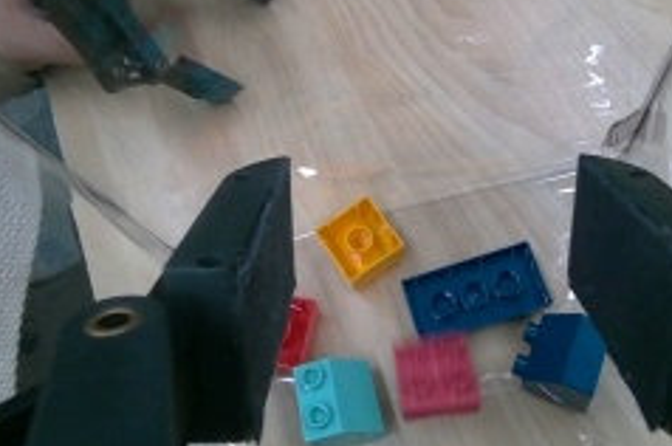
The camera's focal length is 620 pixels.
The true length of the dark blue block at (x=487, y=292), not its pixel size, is 2.4 in.
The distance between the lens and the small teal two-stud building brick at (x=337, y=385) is 10.0 in.
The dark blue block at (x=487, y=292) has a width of 1.2 in.
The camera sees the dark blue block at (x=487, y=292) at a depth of 11.1 in.
